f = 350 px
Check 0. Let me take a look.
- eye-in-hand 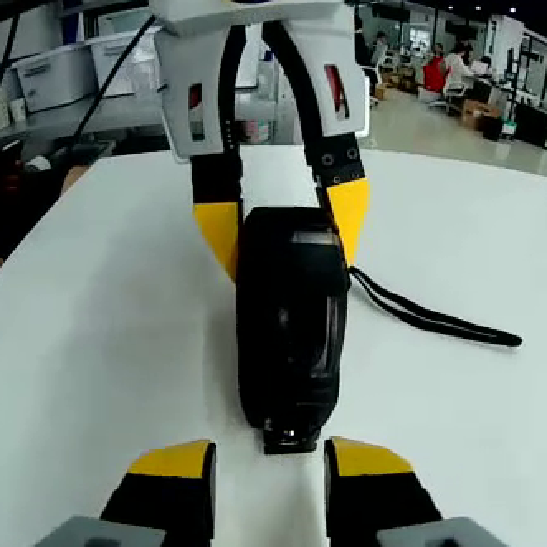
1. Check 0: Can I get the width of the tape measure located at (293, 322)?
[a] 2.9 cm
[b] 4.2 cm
b
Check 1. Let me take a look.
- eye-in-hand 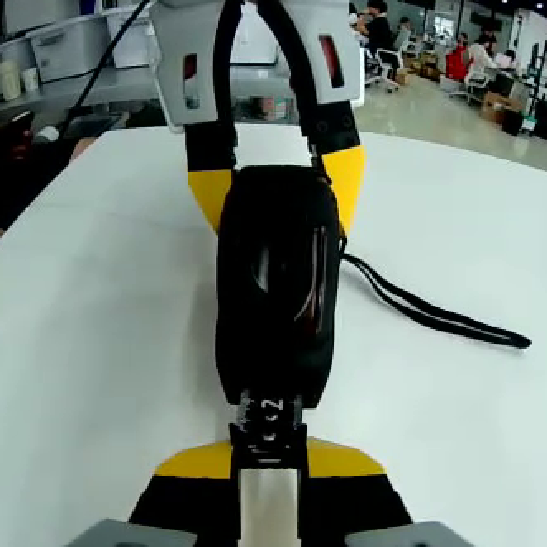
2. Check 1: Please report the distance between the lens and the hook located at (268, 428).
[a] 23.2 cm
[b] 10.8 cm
b
